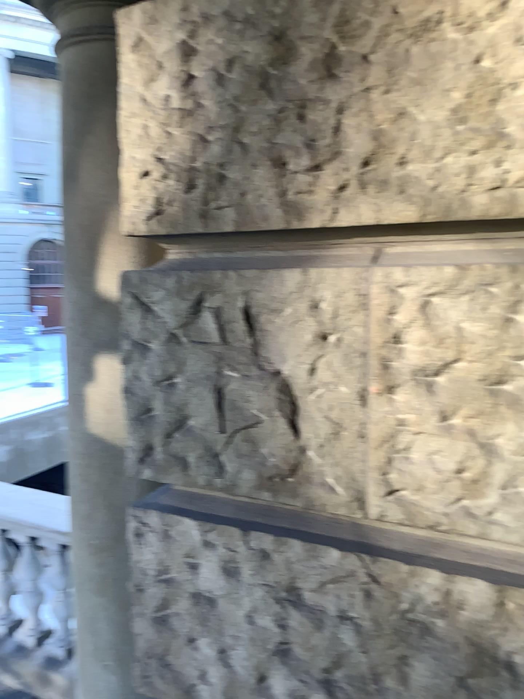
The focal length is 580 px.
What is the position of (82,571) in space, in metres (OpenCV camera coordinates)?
(-0.57, 0.73, 1.84)

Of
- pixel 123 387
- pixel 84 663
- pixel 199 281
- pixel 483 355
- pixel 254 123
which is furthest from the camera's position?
pixel 84 663

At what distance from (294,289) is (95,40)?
112cm

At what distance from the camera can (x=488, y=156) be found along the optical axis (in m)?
0.88

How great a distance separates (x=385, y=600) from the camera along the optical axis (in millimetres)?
1024

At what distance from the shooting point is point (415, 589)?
3.29 ft

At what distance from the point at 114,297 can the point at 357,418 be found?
3.10ft

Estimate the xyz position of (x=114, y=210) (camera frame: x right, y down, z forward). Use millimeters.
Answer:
(-424, -382, 1679)

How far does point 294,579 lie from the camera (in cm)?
111

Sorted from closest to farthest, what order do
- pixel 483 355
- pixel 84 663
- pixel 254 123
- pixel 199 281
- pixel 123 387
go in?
pixel 483 355 < pixel 254 123 < pixel 199 281 < pixel 123 387 < pixel 84 663

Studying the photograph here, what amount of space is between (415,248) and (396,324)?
136mm

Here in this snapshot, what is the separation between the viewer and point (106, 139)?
1673mm

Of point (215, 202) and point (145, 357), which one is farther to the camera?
point (145, 357)

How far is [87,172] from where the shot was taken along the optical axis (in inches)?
67.6

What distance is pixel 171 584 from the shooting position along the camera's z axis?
1.23m

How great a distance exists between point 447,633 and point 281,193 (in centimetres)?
81

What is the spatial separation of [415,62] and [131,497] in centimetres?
140

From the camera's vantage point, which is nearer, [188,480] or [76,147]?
[188,480]

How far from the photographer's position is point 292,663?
3.69 feet

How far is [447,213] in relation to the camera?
92 centimetres

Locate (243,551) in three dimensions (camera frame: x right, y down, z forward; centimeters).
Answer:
(-4, 41, 114)

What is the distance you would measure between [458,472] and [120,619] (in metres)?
1.35

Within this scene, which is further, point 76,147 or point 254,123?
point 76,147
